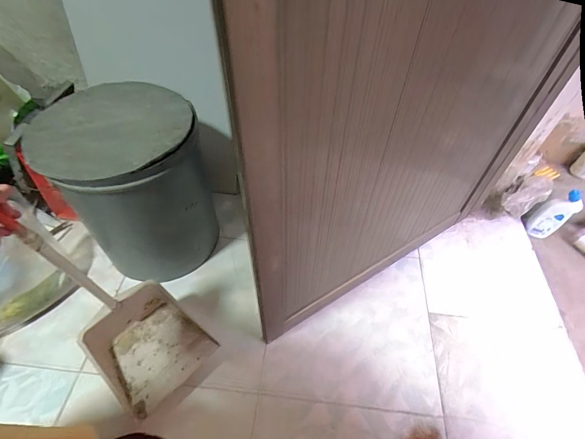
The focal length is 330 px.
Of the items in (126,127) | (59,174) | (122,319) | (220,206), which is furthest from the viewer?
(220,206)

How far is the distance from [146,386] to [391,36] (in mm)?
908

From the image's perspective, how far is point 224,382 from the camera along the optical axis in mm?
911

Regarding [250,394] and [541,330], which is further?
[541,330]

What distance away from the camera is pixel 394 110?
569 millimetres

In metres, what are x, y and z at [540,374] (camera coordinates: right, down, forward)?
(0.721, 0.450, 0.965)

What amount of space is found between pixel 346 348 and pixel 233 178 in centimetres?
69.2

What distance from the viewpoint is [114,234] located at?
3.037 feet

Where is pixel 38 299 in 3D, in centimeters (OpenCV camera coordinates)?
(-74.5, 23.5, 97.5)

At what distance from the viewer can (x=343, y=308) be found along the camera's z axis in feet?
3.459

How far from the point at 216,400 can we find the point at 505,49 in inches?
40.94

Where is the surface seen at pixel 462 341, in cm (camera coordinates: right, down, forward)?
(51.5, 37.1, 100.9)

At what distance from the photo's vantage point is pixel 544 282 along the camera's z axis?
1.152m

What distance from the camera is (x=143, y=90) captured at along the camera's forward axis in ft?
2.978

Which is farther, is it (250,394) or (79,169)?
(250,394)

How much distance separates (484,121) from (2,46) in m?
1.543

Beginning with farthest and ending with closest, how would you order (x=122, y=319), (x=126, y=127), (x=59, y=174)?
(x=122, y=319) > (x=126, y=127) > (x=59, y=174)

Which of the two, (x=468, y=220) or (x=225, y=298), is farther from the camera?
(x=468, y=220)

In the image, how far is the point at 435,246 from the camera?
47.85 inches

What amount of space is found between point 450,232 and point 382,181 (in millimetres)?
696

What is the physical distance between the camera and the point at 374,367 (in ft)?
3.128

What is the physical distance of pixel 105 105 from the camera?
0.898 metres

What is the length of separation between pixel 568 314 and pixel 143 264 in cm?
138.1
